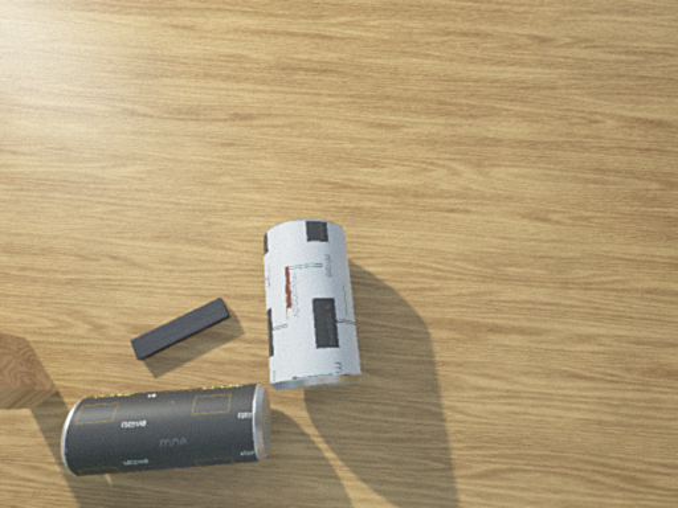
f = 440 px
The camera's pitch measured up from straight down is 19 deg.
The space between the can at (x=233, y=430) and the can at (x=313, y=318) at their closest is 5 millimeters.
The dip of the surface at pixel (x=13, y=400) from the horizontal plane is 90 deg.
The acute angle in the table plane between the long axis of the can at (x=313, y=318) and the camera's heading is 6 deg.
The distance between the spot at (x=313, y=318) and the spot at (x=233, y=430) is 91 millimeters.
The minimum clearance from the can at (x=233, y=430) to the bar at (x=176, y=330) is 29 millimeters.
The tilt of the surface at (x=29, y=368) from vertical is 0 deg.
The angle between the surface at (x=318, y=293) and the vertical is 76 deg.
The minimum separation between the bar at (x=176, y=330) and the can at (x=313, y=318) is 39 millimeters.
